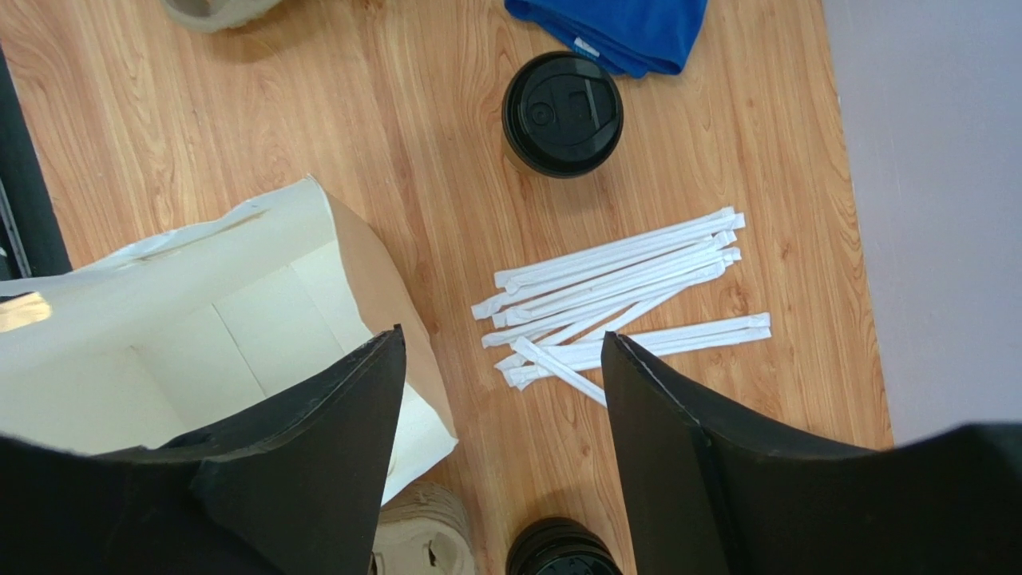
Grasp planning: width of the takeout coffee?
0.084 meters.

From the camera, how far is the takeout coffee?
0.358 meters.

